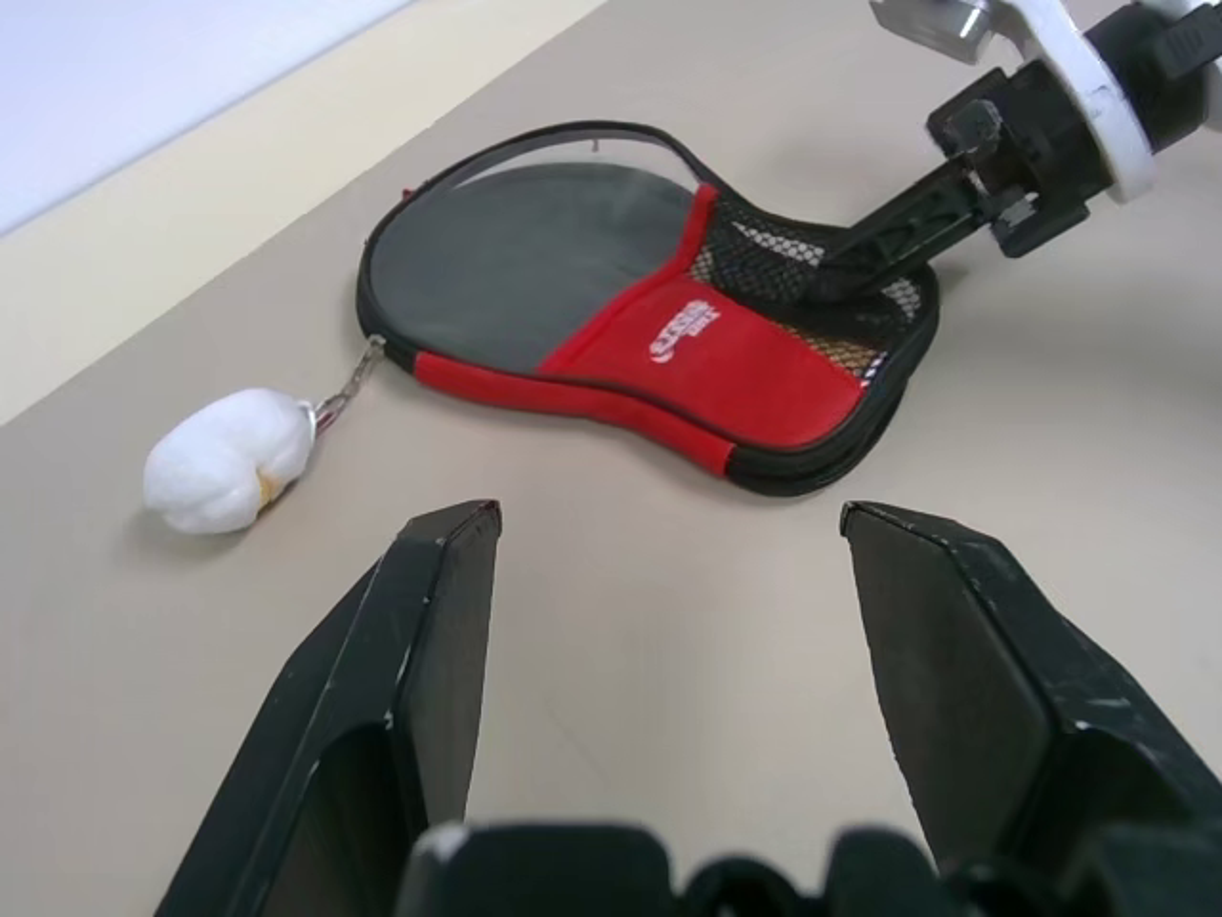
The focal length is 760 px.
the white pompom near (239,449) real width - 3.8 cm
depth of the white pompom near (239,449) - 24.4 cm
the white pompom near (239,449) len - 5.7 cm
